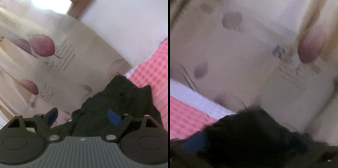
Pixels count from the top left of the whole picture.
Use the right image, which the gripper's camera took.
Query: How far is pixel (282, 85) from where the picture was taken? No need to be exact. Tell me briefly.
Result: Roughly 46 cm from the viewpoint.
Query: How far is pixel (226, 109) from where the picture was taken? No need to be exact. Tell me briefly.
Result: Roughly 52 cm from the viewpoint.
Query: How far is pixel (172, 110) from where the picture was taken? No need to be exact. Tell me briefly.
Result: Roughly 34 cm from the viewpoint.
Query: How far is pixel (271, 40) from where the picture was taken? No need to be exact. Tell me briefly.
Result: Roughly 48 cm from the viewpoint.
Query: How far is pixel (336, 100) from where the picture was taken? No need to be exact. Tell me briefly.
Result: Roughly 45 cm from the viewpoint.
